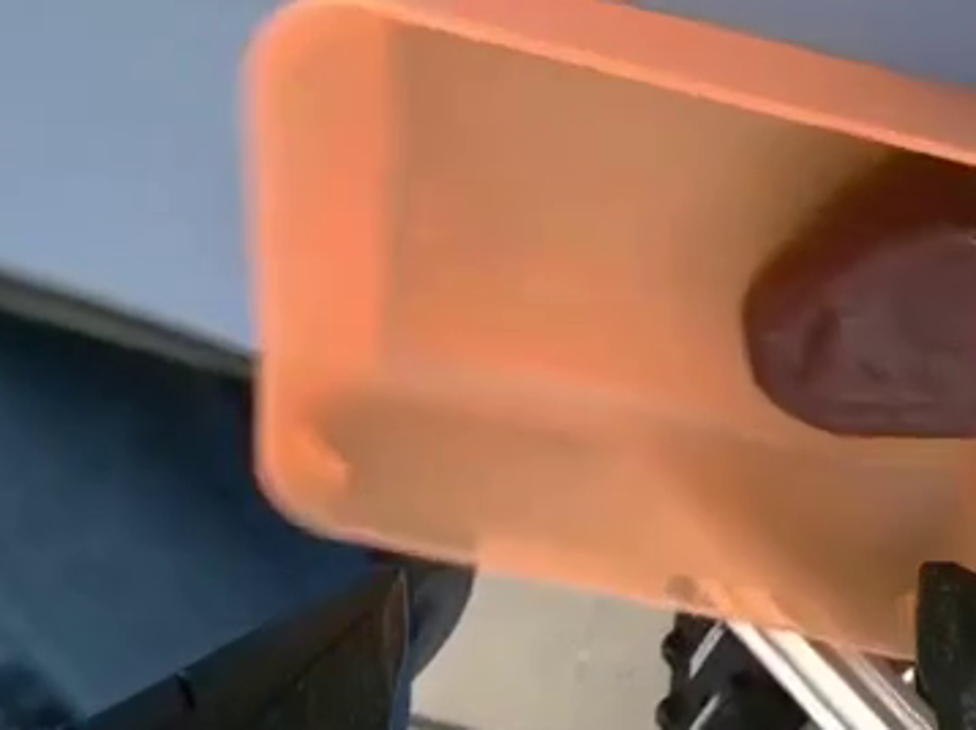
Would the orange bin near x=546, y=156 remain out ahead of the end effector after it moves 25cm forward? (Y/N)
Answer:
N
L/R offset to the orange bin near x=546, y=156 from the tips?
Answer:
1.7cm left
